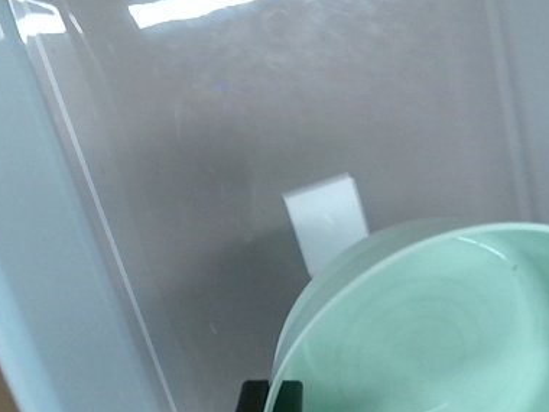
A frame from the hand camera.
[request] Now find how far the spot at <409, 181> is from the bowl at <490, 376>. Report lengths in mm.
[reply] Approximately 107 millimetres.
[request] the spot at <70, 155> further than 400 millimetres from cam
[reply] No.
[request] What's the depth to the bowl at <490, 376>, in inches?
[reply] Somewhere near 8.0 inches.
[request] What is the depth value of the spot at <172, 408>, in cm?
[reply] Looks like 29.4 centimetres.
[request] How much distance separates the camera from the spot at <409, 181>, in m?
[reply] 0.277 metres or so.
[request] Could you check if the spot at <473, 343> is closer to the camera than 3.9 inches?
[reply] No.
